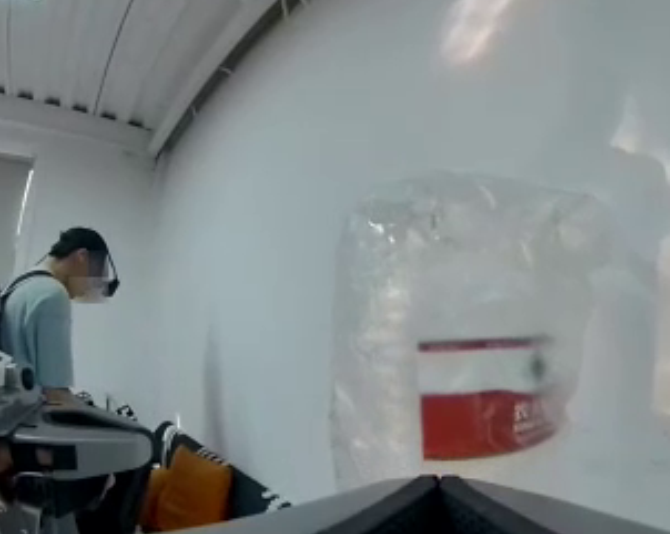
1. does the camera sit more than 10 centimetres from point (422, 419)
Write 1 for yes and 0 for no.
1
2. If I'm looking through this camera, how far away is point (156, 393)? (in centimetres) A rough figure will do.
About 223 centimetres.
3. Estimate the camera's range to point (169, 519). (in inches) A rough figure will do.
43 inches.
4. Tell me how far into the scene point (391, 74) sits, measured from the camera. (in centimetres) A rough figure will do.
83 centimetres, roughly.
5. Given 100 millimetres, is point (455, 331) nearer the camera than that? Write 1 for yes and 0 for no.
0
